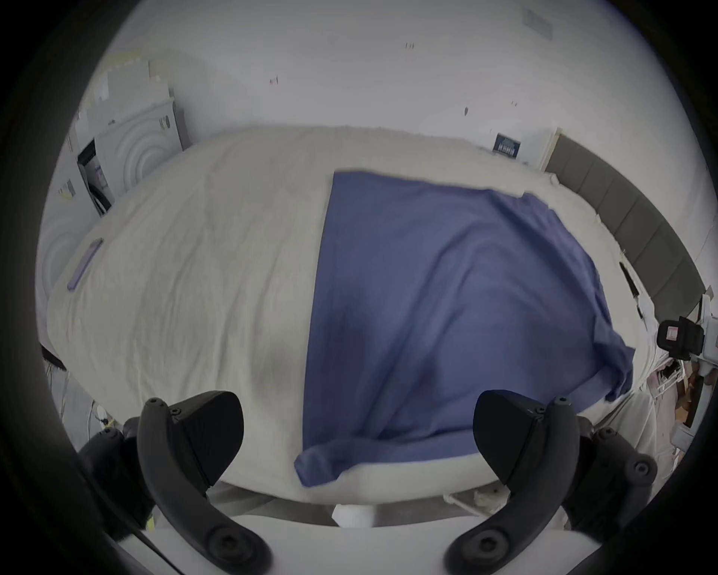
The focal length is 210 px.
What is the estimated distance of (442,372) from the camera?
188 millimetres

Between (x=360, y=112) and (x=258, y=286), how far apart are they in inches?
41.71

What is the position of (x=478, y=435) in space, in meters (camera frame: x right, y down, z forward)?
(0.051, 0.063, 0.067)

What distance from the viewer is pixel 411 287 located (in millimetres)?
242

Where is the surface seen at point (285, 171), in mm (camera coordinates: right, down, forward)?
(-164, -257, 409)

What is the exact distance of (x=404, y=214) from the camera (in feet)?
1.066

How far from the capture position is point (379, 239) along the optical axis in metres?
0.284

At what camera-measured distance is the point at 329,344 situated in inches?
7.70

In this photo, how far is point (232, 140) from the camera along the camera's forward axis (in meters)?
0.656

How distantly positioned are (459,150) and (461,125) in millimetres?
369

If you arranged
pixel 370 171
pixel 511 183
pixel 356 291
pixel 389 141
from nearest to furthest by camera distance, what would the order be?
pixel 356 291
pixel 370 171
pixel 511 183
pixel 389 141

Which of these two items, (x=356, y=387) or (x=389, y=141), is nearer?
(x=356, y=387)

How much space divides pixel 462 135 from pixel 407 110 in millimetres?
331

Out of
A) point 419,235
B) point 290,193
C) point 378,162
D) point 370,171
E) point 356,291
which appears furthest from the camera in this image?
point 378,162

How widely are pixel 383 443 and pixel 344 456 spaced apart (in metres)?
0.034

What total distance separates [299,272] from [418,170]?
0.405 metres

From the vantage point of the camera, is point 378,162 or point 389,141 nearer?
point 378,162

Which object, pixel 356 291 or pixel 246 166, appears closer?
pixel 356 291

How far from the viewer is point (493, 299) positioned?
0.242 metres

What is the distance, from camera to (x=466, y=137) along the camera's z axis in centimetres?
86.5

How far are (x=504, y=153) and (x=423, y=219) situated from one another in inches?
45.38

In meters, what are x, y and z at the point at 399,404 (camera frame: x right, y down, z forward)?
(0.036, 0.103, 0.168)

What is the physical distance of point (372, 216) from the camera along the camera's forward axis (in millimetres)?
313
